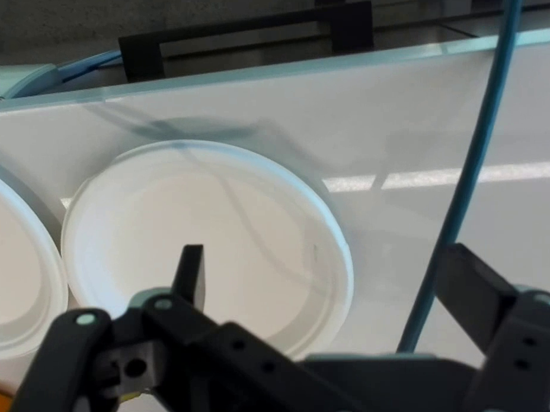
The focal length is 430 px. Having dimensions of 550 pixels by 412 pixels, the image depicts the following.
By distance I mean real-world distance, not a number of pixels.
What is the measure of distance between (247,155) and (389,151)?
0.304 ft

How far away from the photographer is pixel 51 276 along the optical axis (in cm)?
35.7

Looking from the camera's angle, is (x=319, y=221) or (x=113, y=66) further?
(x=113, y=66)

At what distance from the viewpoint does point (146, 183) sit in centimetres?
31.0

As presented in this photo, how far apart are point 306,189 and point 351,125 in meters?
0.052

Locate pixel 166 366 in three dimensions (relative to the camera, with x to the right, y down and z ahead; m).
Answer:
(-0.029, 0.043, 0.115)

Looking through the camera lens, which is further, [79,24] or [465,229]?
[79,24]

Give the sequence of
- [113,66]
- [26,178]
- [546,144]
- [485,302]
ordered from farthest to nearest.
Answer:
[113,66] → [26,178] → [546,144] → [485,302]

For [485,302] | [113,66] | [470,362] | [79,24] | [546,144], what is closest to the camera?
[485,302]

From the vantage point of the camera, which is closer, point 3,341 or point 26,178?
point 26,178

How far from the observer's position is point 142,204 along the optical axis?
1.054 ft

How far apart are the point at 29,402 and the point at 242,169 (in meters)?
0.225

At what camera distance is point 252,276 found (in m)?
0.343

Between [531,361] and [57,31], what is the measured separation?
156.4 cm

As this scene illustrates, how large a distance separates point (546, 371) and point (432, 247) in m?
0.241

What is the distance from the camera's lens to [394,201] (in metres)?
0.307

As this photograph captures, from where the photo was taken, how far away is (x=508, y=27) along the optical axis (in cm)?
22.8

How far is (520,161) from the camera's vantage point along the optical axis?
0.942 ft

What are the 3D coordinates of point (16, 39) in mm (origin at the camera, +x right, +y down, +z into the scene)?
(-839, -542, 1360)

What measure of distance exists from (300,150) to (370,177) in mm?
51

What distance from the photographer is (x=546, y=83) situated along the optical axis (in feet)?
0.870

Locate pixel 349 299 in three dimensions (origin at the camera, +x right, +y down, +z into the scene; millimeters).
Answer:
(57, 72, 339)

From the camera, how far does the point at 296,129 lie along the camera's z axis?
11.38 inches
